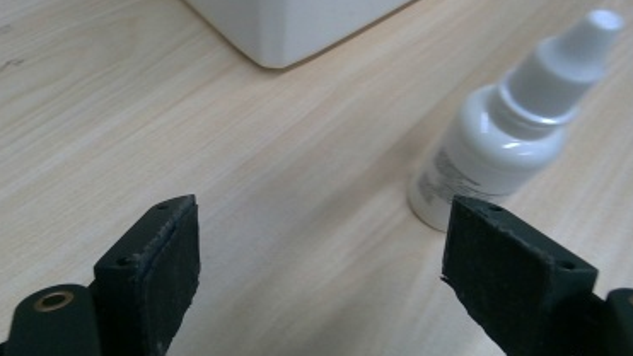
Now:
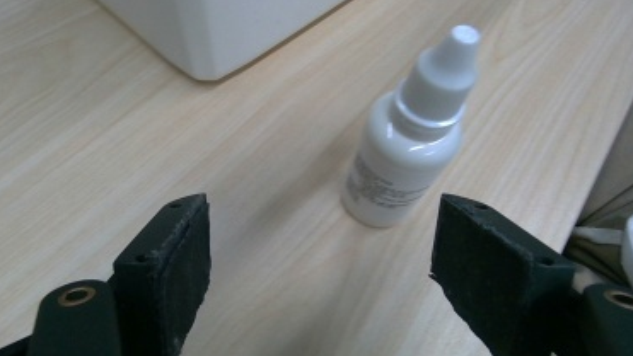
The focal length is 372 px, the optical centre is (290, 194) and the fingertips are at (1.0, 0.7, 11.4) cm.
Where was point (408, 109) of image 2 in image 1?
[514, 100]
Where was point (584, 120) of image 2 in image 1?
out of view
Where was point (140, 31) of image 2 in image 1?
[207, 15]
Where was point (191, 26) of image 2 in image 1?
[270, 7]
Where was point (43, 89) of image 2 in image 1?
[108, 65]
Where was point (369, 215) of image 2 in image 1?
[440, 218]
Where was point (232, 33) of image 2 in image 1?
[308, 19]
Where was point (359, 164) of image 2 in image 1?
[441, 161]
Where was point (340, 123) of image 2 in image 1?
[408, 121]
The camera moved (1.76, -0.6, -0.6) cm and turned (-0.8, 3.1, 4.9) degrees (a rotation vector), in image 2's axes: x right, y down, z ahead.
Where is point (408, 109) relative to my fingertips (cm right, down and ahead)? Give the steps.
Same point in image 1: (514, 100)
Lens distortion: small
With the camera's turn undone = (514, 100) rotated by (0.8, -3.1, -4.9) degrees = (480, 80)
Disparity in x = 480 - 408 = 72 px
Pixels from centre = 480 - 290 = 190 px
Depth = (focal length · move right - pixels from centre · move ahead) / disparity = (372 · 1.76 - 190 · (-0.6)) / 72 = (654.72 - (-114)) / 72 = 768.72 / 72 = 10.7 cm
Right of the camera = (x - centre x) · depth / focal length = (408 - 290) · 10.7 / 372 = 3.4 cm
Down from the camera = (y - centre y) · depth / focal length = (109 - 194) · 10.7 / 372 = -2.4 cm
Offset = (right, down, depth) - fingertips = (3.4, -2.4, 10.7) - (1.0, 0.7, 11.4) = (2.4, -3.1, -0.7) cm
Between the fingers? no
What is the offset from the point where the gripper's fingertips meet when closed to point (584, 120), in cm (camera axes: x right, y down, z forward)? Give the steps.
Same point in image 1: out of view, so can't triangulate
Depth by eye ≈ 19.0 cm
Right of the camera ≈ 15.2 cm
Down from the camera ≈ -3.9 cm
Offset = (right, down, depth) - fingertips = (15.2, -3.9, 19.0) - (1.0, 0.7, 11.4) = (14.2, -4.6, 7.6) cm
Between the fingers? no
